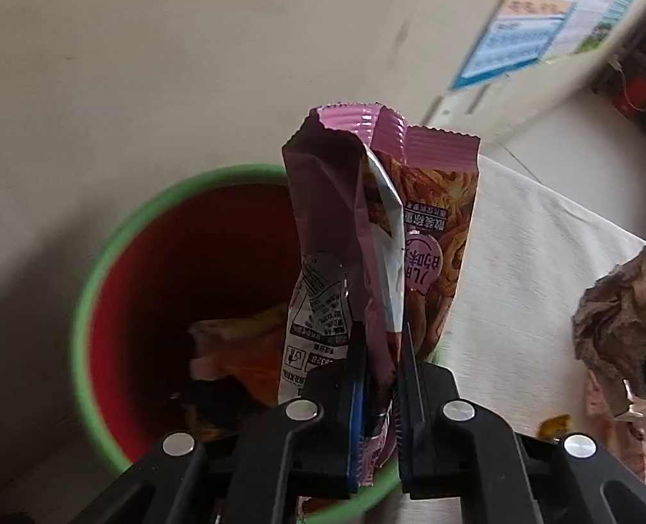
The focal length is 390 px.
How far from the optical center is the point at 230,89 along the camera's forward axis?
11.13 inches

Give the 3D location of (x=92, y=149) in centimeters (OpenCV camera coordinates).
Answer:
(-16.4, -7.5, 23.3)

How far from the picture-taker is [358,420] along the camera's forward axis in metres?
0.08

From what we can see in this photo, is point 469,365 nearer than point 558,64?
Yes

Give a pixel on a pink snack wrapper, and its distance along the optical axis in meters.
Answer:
(379, 230), 0.091 meters

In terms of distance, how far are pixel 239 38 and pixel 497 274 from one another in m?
0.29

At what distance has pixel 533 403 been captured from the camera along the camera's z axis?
10.96 inches

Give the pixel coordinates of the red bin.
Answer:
(156, 295)

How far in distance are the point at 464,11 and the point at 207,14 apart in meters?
0.34

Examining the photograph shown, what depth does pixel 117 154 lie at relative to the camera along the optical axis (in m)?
0.26

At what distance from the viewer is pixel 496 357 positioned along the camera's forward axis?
0.29 m

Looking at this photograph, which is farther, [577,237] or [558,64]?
[558,64]

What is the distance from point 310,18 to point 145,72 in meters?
0.14

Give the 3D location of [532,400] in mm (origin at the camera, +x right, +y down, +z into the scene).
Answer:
(170, 119, 280)

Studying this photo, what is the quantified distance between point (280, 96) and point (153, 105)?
0.420ft

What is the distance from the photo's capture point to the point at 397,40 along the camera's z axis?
1.207 ft

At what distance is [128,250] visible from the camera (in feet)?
0.84

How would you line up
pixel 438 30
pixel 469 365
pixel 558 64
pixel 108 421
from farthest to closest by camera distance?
pixel 558 64, pixel 438 30, pixel 469 365, pixel 108 421

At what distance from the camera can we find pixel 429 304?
12.5 cm
